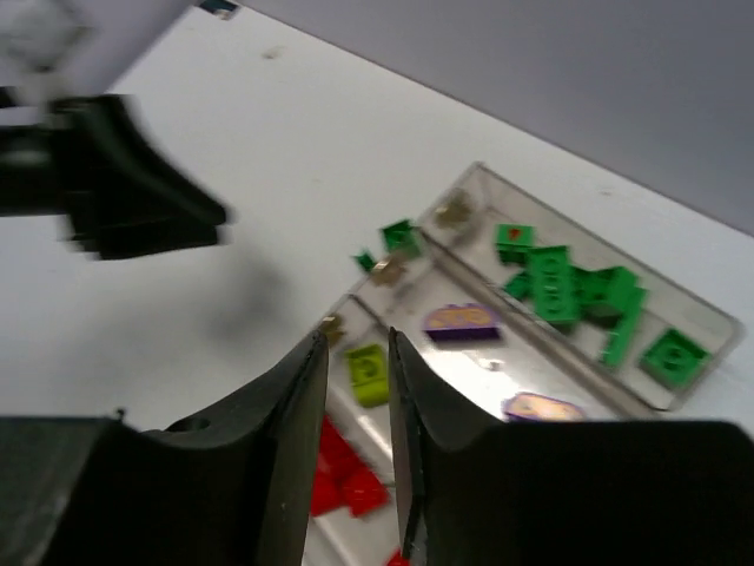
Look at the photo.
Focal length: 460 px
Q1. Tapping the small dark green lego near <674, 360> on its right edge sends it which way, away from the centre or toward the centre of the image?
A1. Toward the centre

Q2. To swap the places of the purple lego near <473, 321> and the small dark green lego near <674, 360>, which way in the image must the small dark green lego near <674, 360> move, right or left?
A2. Left

